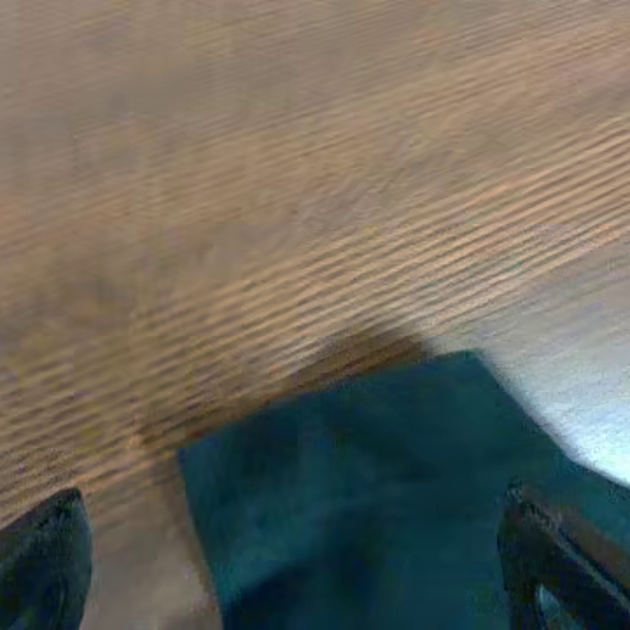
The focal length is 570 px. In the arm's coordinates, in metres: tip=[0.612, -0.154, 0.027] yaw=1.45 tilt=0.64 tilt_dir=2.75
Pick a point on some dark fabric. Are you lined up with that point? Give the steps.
Dark fabric: pixel (345, 487)
Going straight down, the gripper lands at: (270, 494)
Offset right in the image ~ 0.017 m
Offset up in the image ~ 0.001 m
Image right, in the arm's axes = (cos(yaw), sin(yaw)) = (cos(1.45), sin(1.45)) = (0.121, 0.993)
Image up, in the arm's axes = (-sin(yaw), cos(yaw)) = (-0.993, 0.121)
Move = offset right * image right + offset up * image up = 0.017 * (0.121, 0.993) + 0.001 * (-0.993, 0.121) = (0.001, 0.017) m
New position = tip + move = (0.612, -0.154) + (0.001, 0.017) = (0.613, -0.137) m
Length of the move = sqrt(0.001**2 + 0.017**2) = 0.017 m
Lined up (within 0.02 m)? 0.017 < 0.02, so yes
